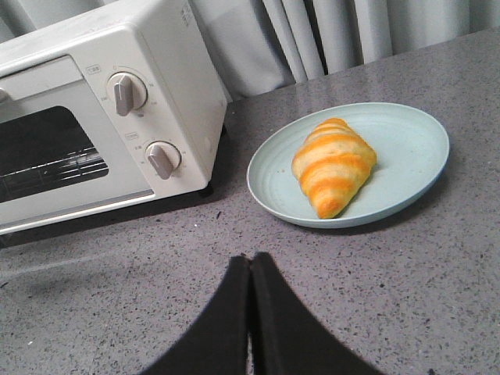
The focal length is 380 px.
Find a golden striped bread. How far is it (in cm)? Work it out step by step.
Location: (333, 160)
Edge pixels: (304, 193), (360, 136)
Apparent size = √((360 − 304)² + (193 − 136)²) = 80 px
Actual size ≈ 7.7 cm
Distance = focal length × actual size ÷ apparent size = 380 × 7.7 ÷ 80 = 36.6 cm
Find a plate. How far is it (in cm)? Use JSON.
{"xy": [410, 142], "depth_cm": 39.7}
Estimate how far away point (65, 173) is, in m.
0.439
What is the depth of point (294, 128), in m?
0.470
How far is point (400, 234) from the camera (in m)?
0.315
